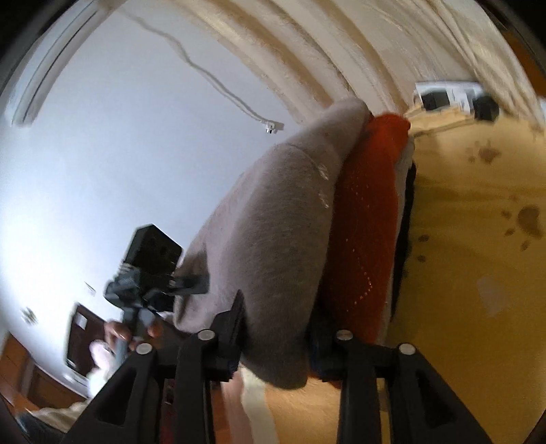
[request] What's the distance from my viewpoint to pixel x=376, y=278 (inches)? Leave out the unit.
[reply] 4.2
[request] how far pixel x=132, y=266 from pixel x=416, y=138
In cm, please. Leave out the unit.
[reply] 48.9
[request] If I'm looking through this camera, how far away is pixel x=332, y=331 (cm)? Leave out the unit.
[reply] 8.1
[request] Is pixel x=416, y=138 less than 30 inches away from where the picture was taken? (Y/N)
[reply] Y
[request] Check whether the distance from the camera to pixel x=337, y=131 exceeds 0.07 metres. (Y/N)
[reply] Y
